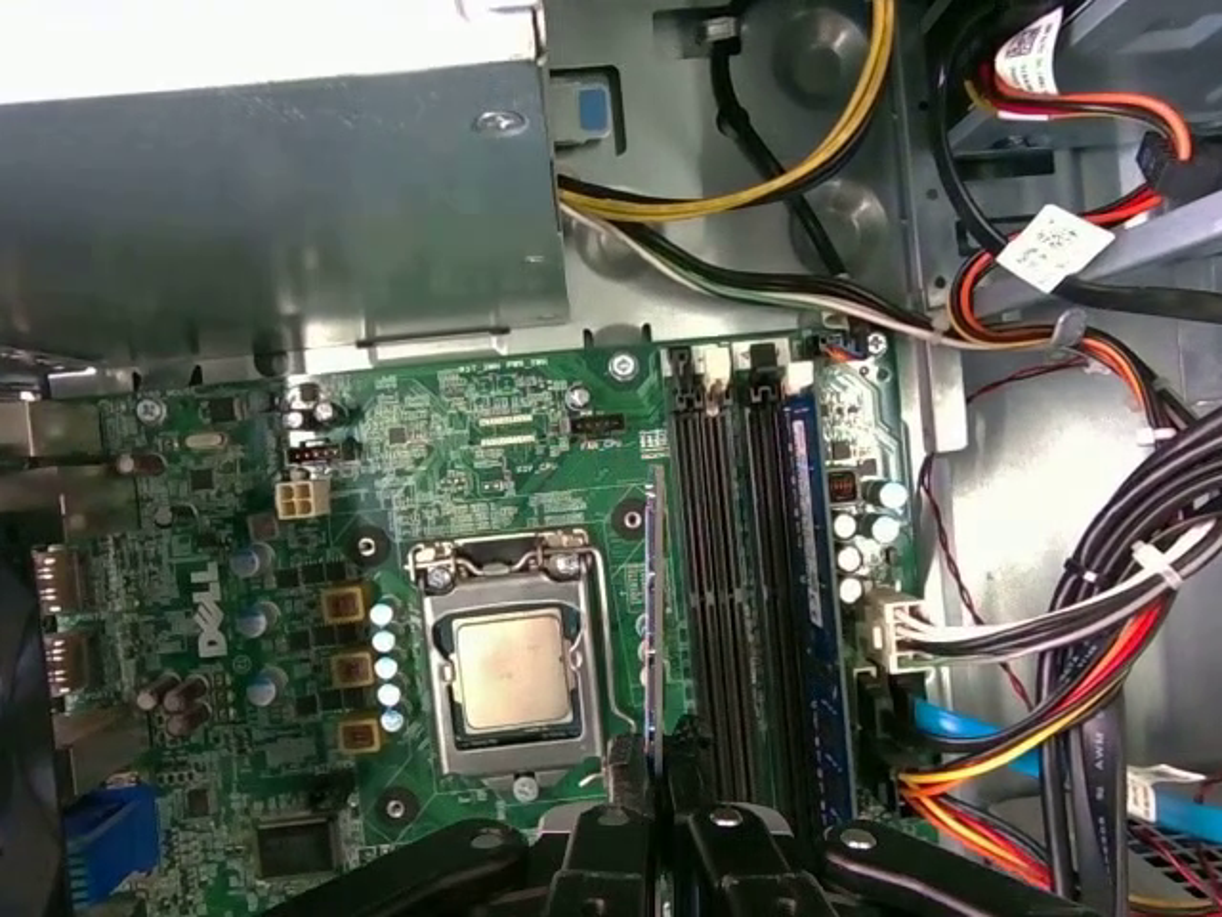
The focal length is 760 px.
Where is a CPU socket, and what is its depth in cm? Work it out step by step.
Position in the image: (506, 600)
Edge pixels: (502, 537), (525, 773)
Apparent size = √((525 - 502)² + (773 - 537)²) = 237 px
Actual size ≈ 6.7 cm
Depth = focal length · actual size / apparent size = 760 · 6.7 / 237 = 21.5 cm
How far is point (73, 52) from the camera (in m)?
0.07
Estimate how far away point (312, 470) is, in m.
0.21
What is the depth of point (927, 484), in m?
0.23
